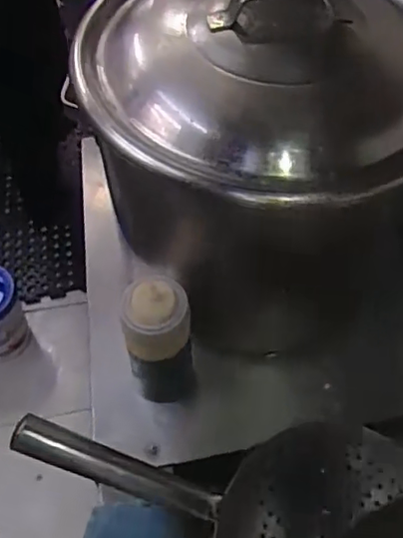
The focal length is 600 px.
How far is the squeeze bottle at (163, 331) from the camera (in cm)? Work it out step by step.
Opposite edges: (152, 275), (162, 402)
Physical size: about 13.8 cm
Apparent size = sqrt((162 - 152)^2 + (402 - 275)^2) = 127 px
Depth = focal length * physical size / apparent size = 600 * 13.8 / 127 = 65.2 cm
